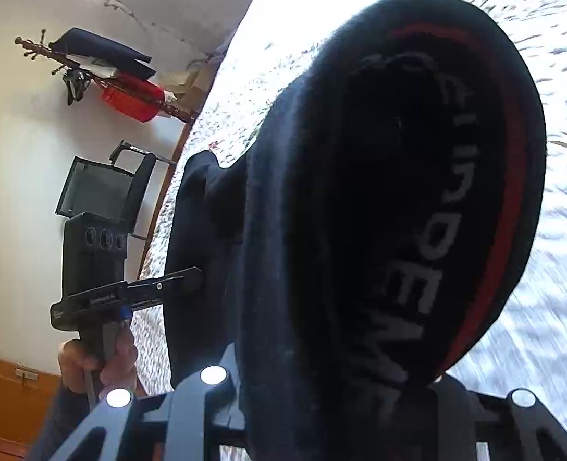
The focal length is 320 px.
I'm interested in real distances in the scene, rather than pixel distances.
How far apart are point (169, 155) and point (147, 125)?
1.022 ft

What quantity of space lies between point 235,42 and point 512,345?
120.0 centimetres

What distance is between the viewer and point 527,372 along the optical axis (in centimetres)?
15.0

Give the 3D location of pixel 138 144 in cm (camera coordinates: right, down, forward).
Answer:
(-116.4, -67.7, 228.3)

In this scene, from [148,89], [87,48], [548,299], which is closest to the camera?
[548,299]

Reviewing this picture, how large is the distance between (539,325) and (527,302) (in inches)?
0.76

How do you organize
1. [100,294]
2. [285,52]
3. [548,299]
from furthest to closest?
[285,52]
[100,294]
[548,299]

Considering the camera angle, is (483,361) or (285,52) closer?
(483,361)

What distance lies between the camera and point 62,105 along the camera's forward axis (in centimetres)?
185.6

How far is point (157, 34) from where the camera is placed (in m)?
2.251

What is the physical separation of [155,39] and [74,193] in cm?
145.0

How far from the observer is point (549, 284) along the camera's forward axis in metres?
0.157

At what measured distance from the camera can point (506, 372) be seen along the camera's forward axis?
163mm

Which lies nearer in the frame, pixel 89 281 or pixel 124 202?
pixel 89 281

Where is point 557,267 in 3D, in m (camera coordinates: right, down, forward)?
(0.183, 0.025, 0.155)

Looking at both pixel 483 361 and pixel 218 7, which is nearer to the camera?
pixel 483 361

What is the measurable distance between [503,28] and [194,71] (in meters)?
2.651

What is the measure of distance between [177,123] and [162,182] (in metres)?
0.499

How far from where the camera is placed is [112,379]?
0.248 m

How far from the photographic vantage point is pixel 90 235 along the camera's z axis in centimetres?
26.9

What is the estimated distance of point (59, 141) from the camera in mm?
1910

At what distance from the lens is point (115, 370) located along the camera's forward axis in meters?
0.255

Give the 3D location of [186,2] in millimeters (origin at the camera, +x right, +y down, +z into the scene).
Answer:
(-847, -1833, 2025)
